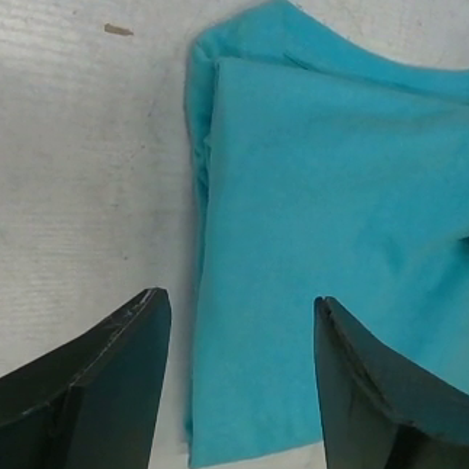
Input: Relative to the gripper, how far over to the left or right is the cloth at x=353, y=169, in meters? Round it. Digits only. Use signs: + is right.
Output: 0.05
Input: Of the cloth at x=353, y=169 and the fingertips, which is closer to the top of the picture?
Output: the cloth at x=353, y=169
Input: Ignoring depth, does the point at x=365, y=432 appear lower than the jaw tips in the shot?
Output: yes
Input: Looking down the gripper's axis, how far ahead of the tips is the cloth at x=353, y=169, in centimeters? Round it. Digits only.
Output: 13
